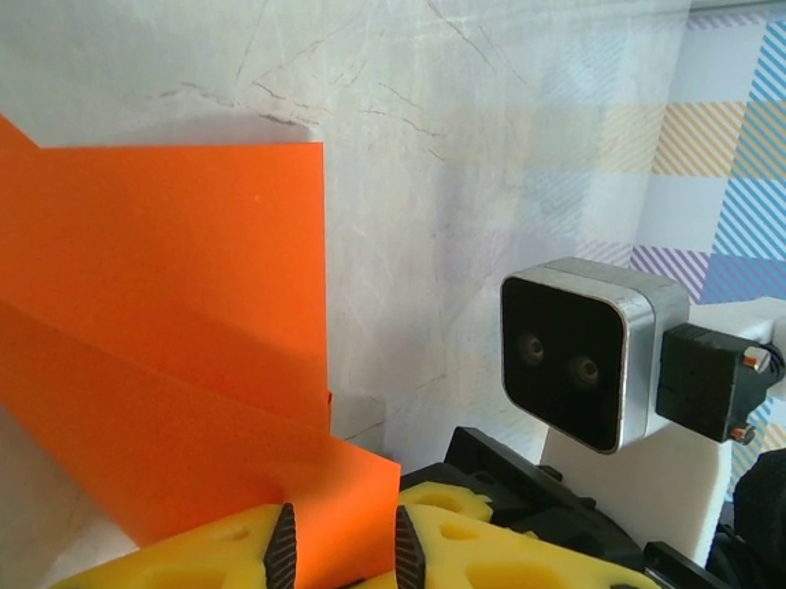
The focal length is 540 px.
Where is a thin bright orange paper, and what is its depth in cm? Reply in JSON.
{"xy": [130, 293], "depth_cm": 8.3}
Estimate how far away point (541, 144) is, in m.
0.246
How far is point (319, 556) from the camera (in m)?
0.111
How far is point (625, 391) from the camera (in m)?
0.125
